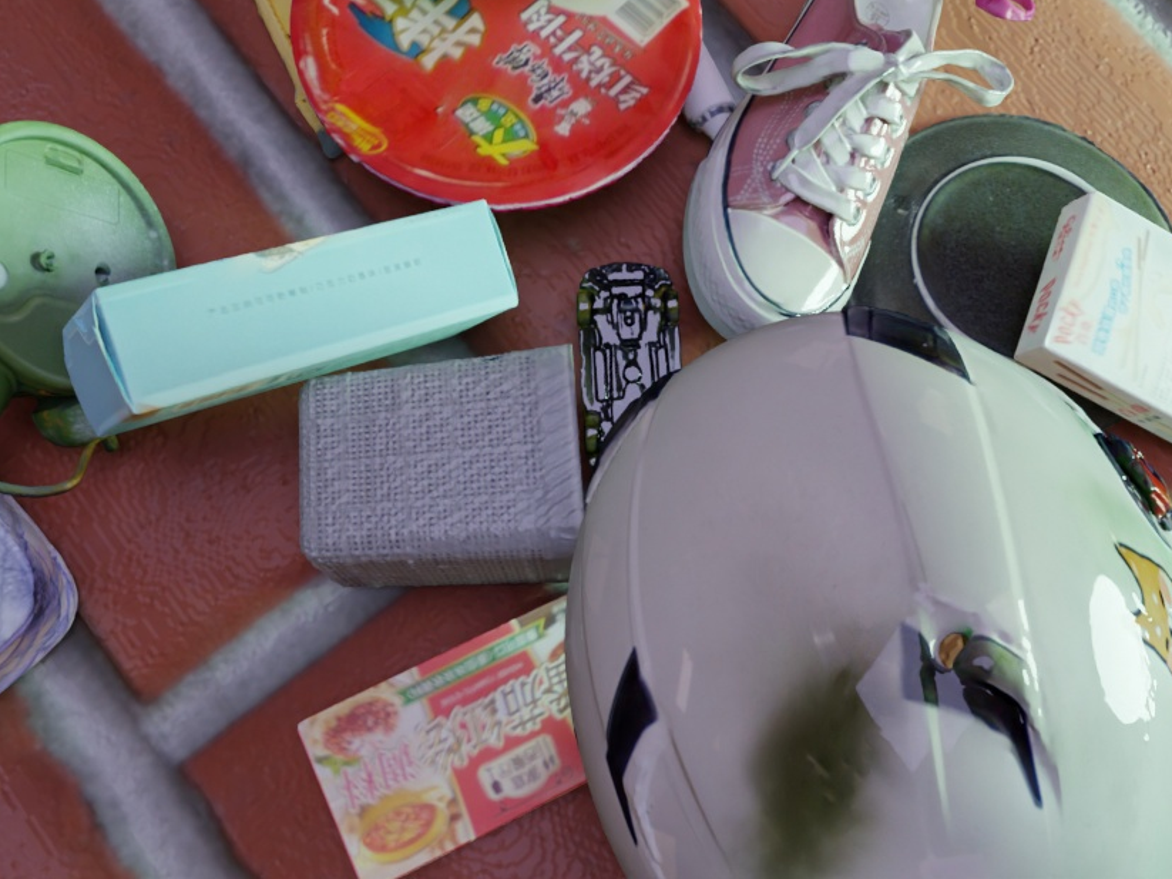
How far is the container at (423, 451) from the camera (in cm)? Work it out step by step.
Endpoints: (299, 465), (581, 465)
Physical span ≈ 12.1 cm
Span in the image = 581 - 299 = 282 px
Focal length ≈ 1310 px
Distance = focal length * physical span / span in the image = 1310 * 12.1 / 282 = 56.2 cm
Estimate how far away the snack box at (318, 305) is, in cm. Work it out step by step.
Endpoints: (67, 373), (504, 248)
Physical span ≈ 19.1 cm
Span in the image = sqrt((504 - 67)^2 + (373 - 248)^2) = 455 px
Distance = focal length * physical span / span in the image = 1310 * 19.1 / 455 = 55.0 cm
